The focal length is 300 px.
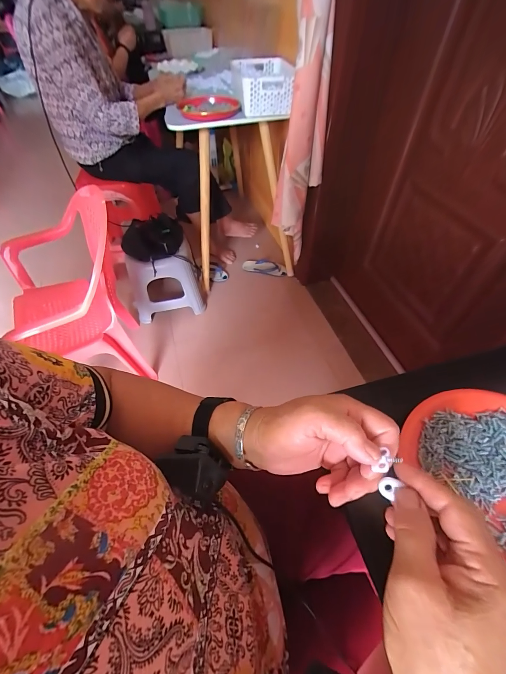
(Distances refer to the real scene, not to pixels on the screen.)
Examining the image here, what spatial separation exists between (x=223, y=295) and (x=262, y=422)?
4.535 feet

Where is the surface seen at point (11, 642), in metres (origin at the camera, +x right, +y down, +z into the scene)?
(-0.104, 0.132, 0.129)

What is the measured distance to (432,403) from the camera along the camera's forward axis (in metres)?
0.317

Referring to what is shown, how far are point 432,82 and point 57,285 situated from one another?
4.265 ft

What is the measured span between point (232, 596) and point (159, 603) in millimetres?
92

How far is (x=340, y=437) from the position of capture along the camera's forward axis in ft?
0.707

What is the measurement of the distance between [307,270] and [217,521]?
1.387 m

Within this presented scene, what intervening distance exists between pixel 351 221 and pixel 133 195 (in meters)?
0.984

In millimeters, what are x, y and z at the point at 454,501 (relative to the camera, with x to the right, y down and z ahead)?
(128, 105, 190)

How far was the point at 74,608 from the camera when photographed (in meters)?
0.144

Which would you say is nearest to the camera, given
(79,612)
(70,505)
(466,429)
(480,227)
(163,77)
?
(79,612)

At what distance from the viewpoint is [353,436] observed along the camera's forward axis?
213 millimetres

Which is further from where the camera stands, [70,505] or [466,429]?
[466,429]

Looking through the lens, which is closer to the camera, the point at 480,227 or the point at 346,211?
the point at 480,227

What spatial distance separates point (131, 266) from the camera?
126.7 cm

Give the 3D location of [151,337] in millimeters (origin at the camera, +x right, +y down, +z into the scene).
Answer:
(-482, 3, 1422)

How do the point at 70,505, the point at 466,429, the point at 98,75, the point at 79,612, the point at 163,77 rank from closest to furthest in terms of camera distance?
1. the point at 79,612
2. the point at 70,505
3. the point at 466,429
4. the point at 98,75
5. the point at 163,77

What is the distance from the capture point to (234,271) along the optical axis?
1670 millimetres

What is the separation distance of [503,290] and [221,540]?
0.927 m

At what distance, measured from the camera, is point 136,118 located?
3.466ft

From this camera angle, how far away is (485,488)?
0.924 ft

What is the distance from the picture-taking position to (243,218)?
7.509 ft
